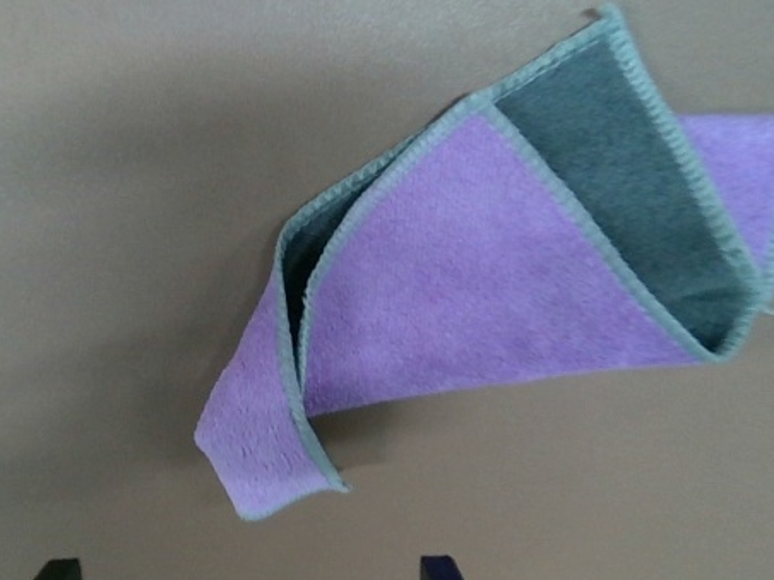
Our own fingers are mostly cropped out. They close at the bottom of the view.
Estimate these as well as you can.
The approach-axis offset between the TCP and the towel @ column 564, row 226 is 6.4cm.
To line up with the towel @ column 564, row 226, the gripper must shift right.
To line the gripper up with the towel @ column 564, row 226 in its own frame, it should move 10.0cm right and 8.7cm up.
